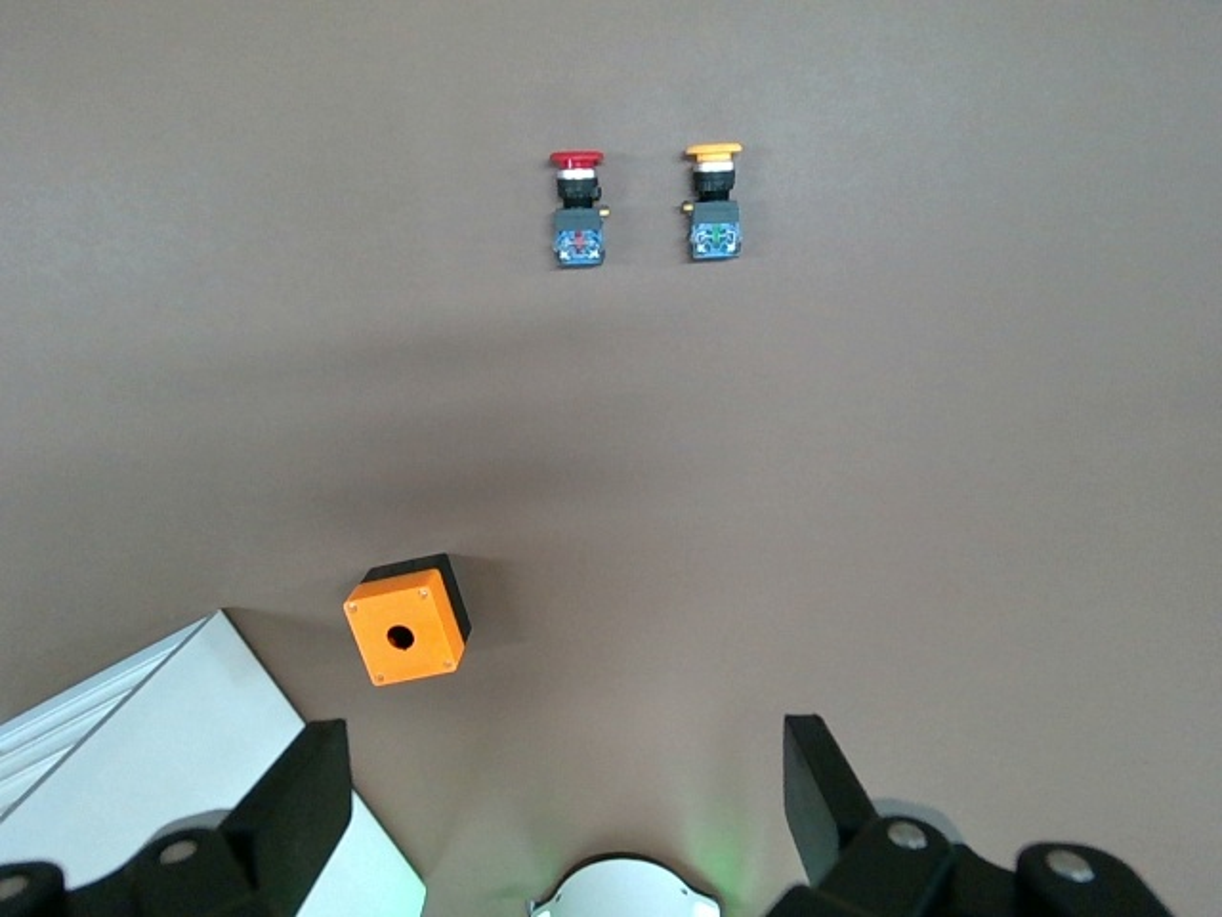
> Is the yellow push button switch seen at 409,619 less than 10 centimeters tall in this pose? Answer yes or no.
yes
